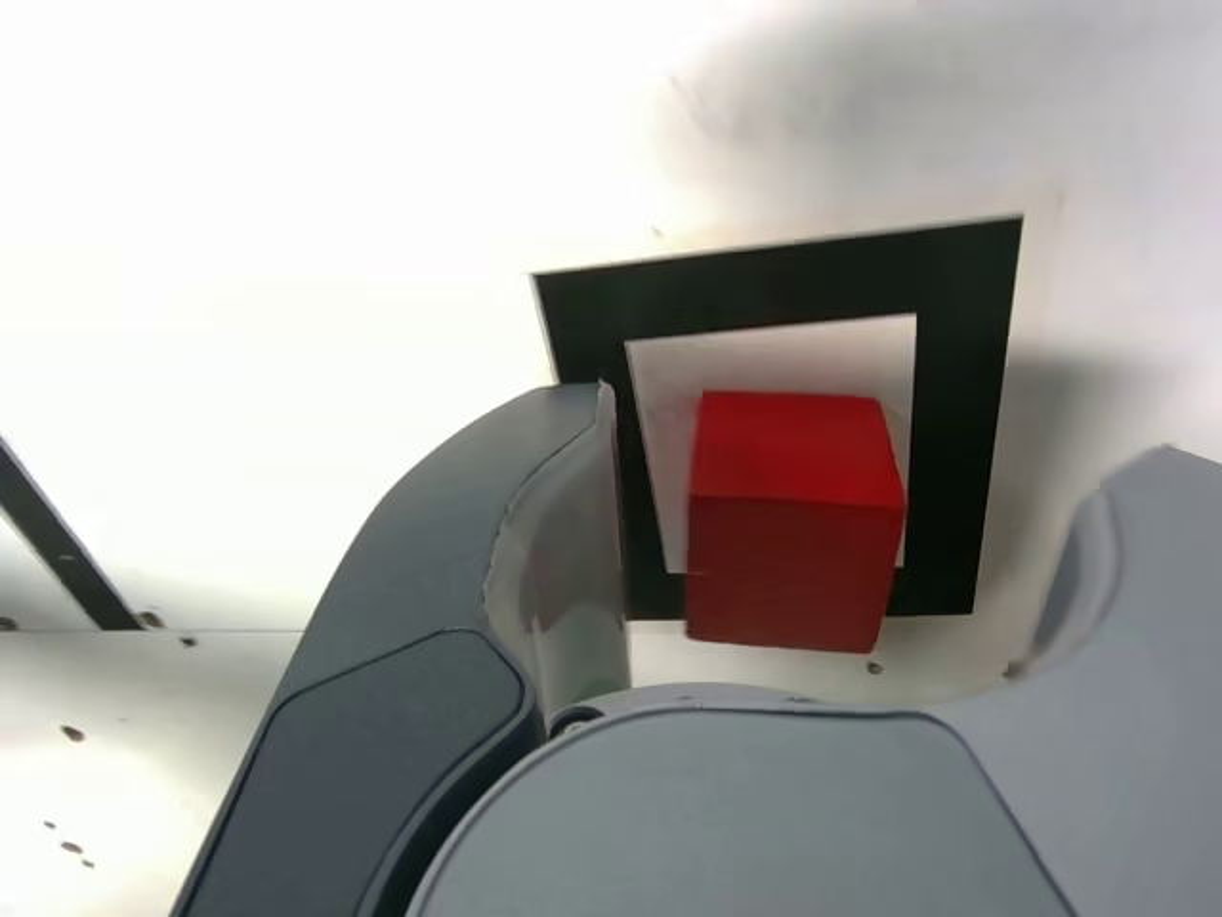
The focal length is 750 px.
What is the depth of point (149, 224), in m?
0.169
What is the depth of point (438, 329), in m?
0.173
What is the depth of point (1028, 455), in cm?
16.8
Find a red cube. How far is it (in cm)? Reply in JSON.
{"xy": [795, 497], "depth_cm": 13.8}
